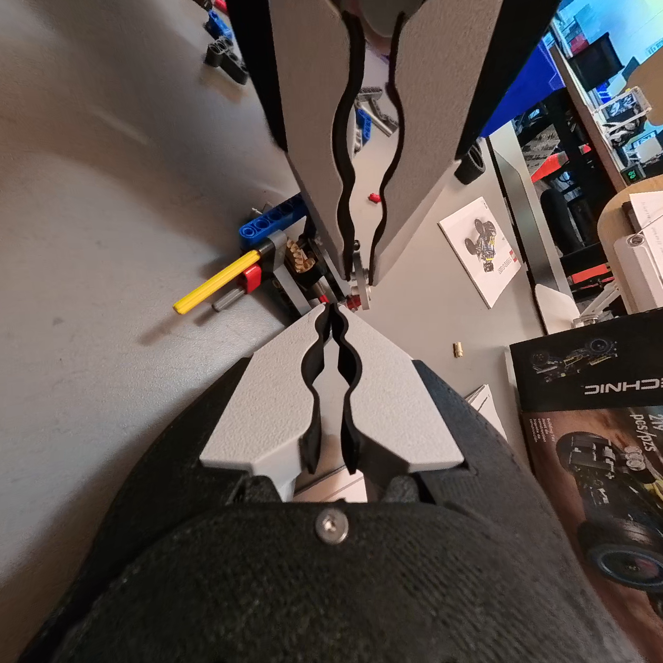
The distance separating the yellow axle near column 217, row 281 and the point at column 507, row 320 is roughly 31.1 cm.
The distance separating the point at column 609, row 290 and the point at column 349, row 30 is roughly 40.5 cm.
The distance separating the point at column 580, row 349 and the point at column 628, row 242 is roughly 14.0 cm.
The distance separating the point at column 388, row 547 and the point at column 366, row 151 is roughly 27.9 cm.
